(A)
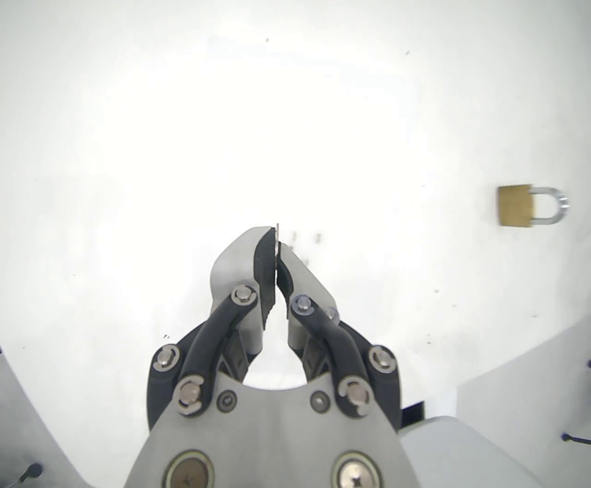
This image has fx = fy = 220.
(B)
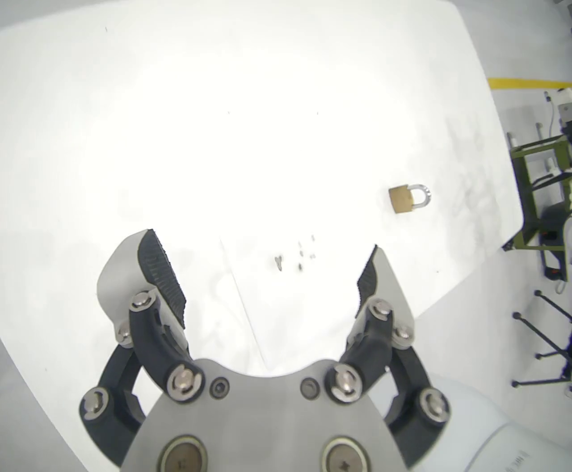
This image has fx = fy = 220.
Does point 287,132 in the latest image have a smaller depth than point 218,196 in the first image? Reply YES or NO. NO
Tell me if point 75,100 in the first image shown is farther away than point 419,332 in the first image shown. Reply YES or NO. NO
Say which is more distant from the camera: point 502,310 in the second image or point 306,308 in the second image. point 502,310 in the second image
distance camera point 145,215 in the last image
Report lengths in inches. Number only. 9.6
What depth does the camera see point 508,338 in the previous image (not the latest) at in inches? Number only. 10.5
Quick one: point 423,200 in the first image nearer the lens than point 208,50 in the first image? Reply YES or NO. NO
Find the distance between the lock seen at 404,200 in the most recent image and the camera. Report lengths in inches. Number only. 13.3
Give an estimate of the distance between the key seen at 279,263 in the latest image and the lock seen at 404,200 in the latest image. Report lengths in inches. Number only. 9.0
